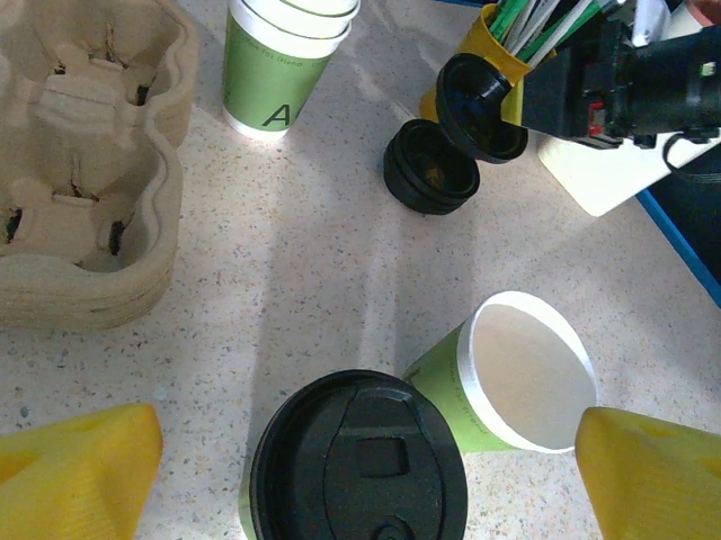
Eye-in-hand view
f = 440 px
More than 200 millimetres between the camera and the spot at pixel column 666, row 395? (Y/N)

Y

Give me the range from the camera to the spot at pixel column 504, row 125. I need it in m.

0.351 metres

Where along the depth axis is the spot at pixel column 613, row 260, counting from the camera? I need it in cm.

51.2 centimetres

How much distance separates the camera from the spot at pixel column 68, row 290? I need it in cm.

18.1 centimetres

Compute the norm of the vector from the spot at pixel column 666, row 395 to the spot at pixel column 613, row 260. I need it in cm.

15.8 centimetres

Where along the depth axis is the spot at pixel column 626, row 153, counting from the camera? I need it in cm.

47.7 centimetres

